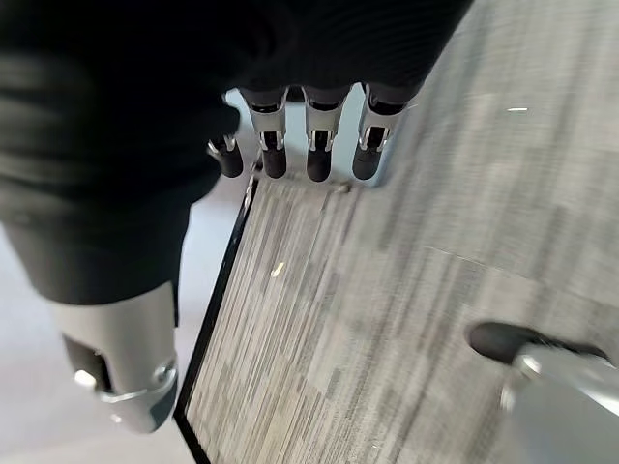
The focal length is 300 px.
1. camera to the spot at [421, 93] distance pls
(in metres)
0.709 metres
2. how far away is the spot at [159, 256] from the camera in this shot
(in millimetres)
69 millimetres
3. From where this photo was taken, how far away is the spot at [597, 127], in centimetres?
47.7 centimetres
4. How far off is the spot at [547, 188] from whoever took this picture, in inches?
20.3 inches
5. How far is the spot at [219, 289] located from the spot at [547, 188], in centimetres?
99.3 centimetres
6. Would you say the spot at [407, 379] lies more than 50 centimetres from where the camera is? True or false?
true
